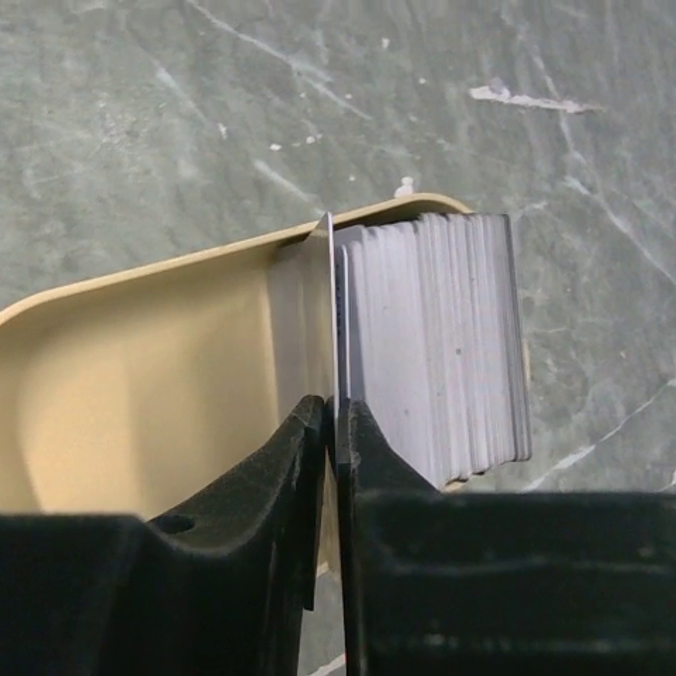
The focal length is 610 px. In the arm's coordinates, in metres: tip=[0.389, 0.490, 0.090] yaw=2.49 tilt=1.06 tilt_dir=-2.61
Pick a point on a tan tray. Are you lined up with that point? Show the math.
Tan tray: at (103, 395)
Spot straight below the gripper: (222, 402)
Gap right in the image ≈ -0.039 m
Gap up in the image ≈ 0.003 m
Image right, in the arm's axes = (cos(yaw), sin(yaw)) = (cos(2.49), sin(2.49)) = (-0.795, 0.606)
Image up, in the arm's axes = (-sin(yaw), cos(yaw)) = (-0.606, -0.795)
Move = gap right × image right + gap up × image up = -0.039 × (-0.795, 0.606) + 0.003 × (-0.606, -0.795) = (0.029, -0.026) m
Target = tip + move = (0.389, 0.490) + (0.029, -0.026) = (0.418, 0.464) m
Distance to move = √(0.029² + (-0.026)²) = 0.039 m
Lined up (within 0.02 m)? 0.039 ≥ 0.02, so no
